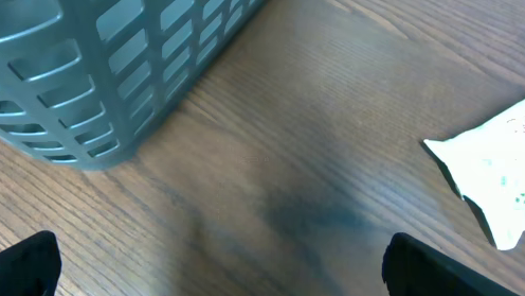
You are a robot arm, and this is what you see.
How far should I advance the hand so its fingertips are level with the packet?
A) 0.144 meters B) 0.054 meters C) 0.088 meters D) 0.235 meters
A) 0.144 meters
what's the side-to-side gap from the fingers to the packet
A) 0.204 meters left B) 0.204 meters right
B) 0.204 meters right
